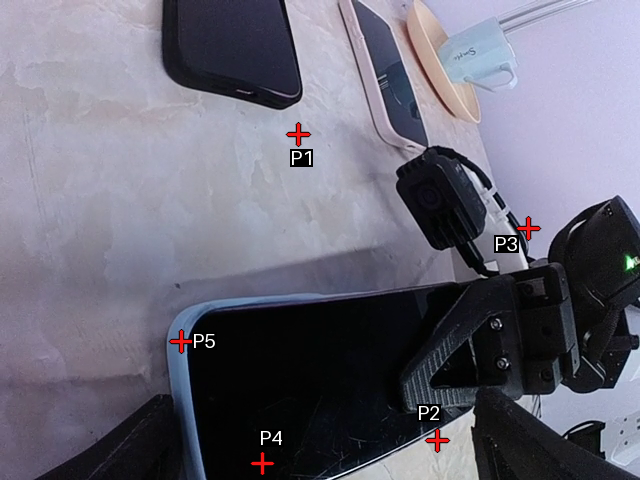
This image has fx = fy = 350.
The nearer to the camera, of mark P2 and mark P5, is mark P5.
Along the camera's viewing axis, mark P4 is 98 mm out.
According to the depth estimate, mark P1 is 179 mm from the camera.
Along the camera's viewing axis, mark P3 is 599 mm out.
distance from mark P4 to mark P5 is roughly 48 mm
